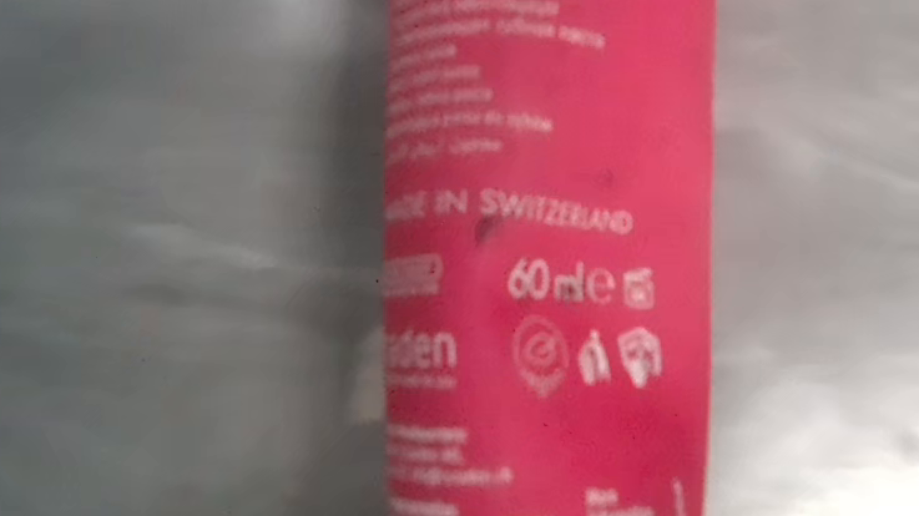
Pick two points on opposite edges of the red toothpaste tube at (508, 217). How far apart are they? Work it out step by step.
Actual size ≈ 3.4 cm
Edge pixels: (386, 217), (709, 218)
Size in pixels = sqrt((709 - 386)^2 + (218 - 217)^2) = 323 px
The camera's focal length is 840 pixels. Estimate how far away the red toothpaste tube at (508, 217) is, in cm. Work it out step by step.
Distance = focal length * actual size / size in pixels = 840 * 3.4 / 323 = 8.8 cm
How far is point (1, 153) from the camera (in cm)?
10.0
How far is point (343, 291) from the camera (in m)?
0.103
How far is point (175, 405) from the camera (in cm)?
10.0
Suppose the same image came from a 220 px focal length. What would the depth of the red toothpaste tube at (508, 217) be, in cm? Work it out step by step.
Distance = focal length * actual size / size in pixels = 220 * 3.4 / 323 = 2.3 cm
